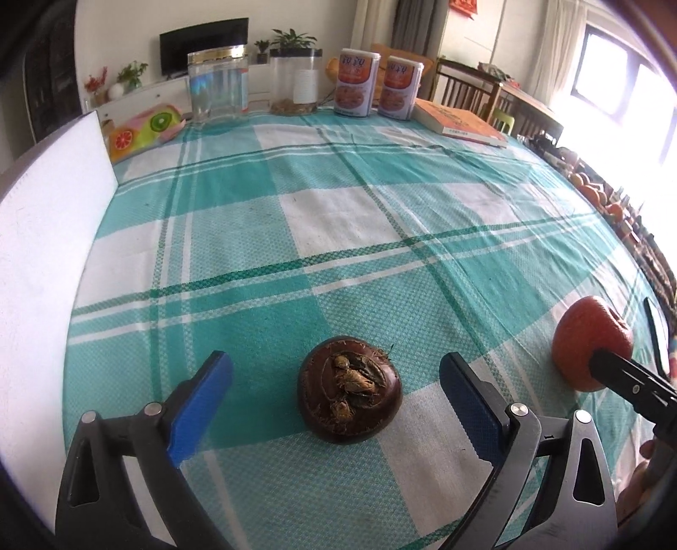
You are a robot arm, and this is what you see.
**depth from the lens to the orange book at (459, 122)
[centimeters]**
I'd estimate 39.0 cm.

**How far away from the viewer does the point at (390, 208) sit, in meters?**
About 0.210 m.

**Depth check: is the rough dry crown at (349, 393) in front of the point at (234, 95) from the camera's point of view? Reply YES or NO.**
YES.

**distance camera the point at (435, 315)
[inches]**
The depth is 5.9 in.

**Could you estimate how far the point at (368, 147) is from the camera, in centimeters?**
About 29.1 cm from the camera.

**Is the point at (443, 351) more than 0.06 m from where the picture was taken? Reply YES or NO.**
YES.

